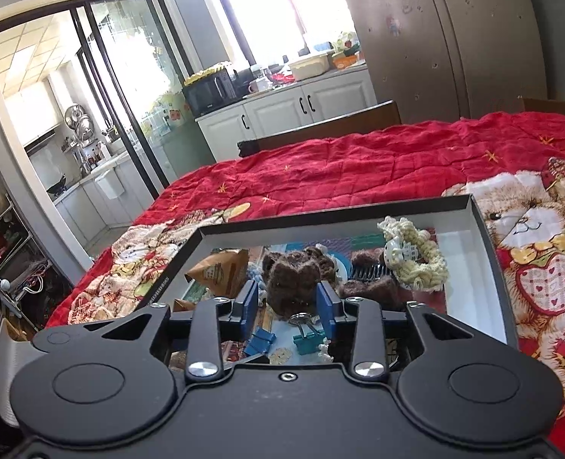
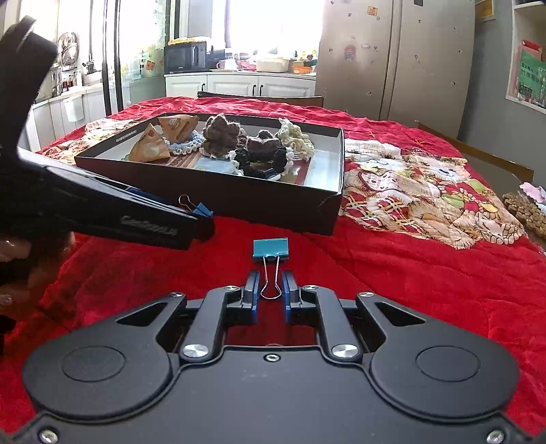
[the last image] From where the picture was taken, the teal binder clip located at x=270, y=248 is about 18.3 centimetres away.
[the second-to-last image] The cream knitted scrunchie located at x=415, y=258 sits 19.8 centimetres from the camera.
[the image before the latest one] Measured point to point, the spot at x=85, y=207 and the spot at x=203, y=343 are 392.4 centimetres apart.
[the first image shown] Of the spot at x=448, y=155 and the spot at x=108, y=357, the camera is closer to the spot at x=108, y=357.
